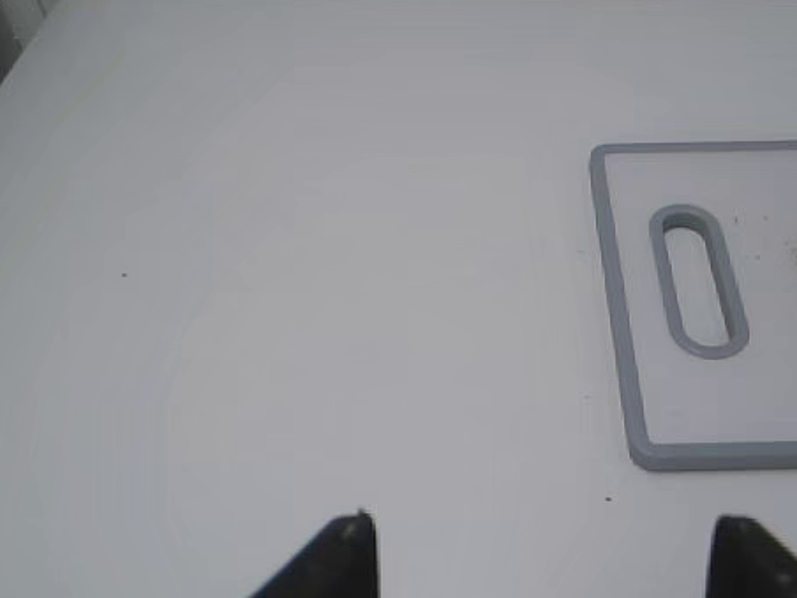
Along the approach direction, how far must the gripper still advance to reach the cutting board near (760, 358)?
~0.298 m
quick check: the cutting board left or right of the tool tip
right
Does the TCP fall short of the grey slot handle after 0.74 m along its heading? Write 1 for yes and 0 for no.
0
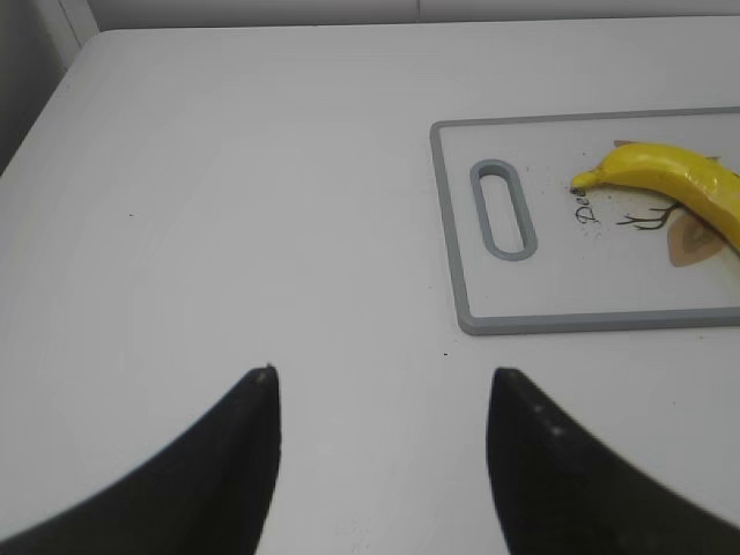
Along the approach direction, how far must the gripper still advance to reach the cutting board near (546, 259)?
~0.296 m
quick check: the banana left or right of the tool tip
right
Does the TCP fall short of the banana after 0.2 m along its heading? Write 1 for yes and 0 for no.
1
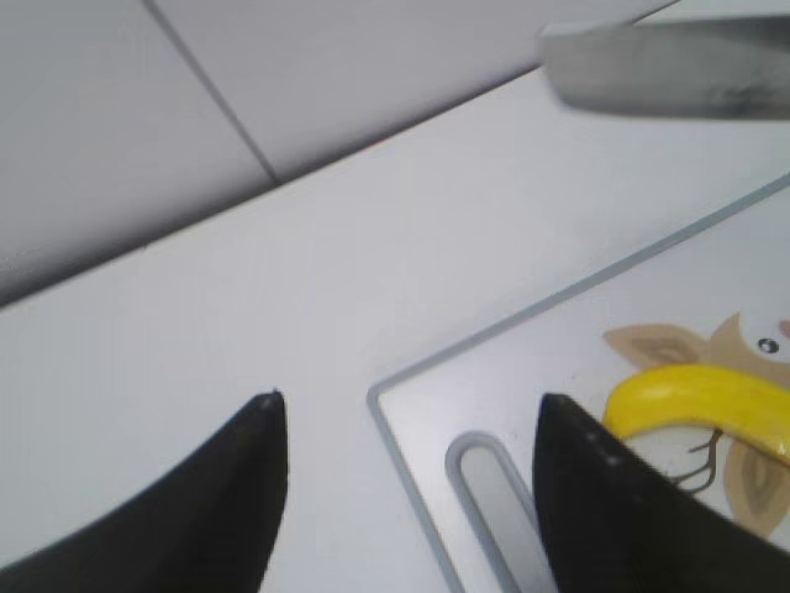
Along the approach direction, how far must the gripper still advance to reach the banana?
~0.193 m
quick check: the banana left or right of the tool tip
right
